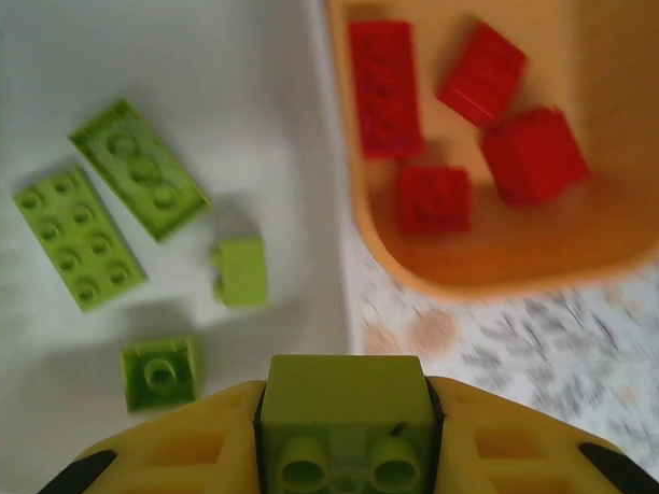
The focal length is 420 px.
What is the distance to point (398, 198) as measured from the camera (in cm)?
21.9

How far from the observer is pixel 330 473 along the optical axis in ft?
0.236

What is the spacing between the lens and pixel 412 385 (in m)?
0.079

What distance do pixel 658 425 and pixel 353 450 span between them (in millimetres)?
294

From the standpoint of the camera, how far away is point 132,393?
0.637 ft

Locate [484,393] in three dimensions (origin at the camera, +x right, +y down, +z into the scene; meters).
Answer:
(0.030, 0.029, 0.081)

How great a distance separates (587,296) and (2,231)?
0.317 meters

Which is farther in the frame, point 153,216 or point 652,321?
point 652,321

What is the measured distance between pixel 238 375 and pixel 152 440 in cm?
15.9

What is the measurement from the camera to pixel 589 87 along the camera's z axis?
0.760 feet

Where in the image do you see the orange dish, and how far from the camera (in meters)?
(635,206), 0.205 meters

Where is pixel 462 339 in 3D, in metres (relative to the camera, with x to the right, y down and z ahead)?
(0.077, 0.054, 0.242)

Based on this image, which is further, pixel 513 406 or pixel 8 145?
pixel 8 145

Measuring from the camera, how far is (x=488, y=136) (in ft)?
0.749

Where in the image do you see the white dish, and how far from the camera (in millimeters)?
(258, 98), 214 millimeters

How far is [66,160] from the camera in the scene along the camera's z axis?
20.4 cm

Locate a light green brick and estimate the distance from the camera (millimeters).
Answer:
(342, 405), 74 millimeters

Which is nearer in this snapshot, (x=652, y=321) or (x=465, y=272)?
(x=465, y=272)

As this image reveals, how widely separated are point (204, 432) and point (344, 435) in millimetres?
24

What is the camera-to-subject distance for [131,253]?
0.207 m
